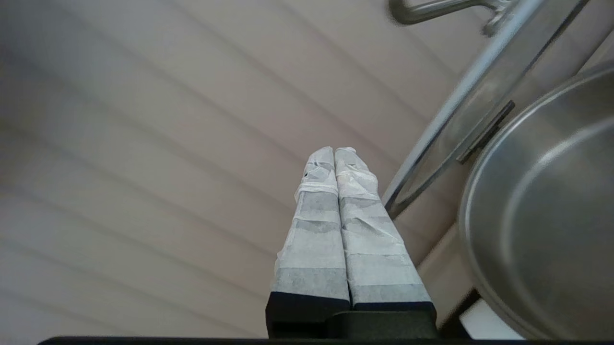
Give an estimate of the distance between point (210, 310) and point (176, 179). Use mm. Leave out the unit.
229
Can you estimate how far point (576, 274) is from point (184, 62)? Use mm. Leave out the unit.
522
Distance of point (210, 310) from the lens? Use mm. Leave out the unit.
506
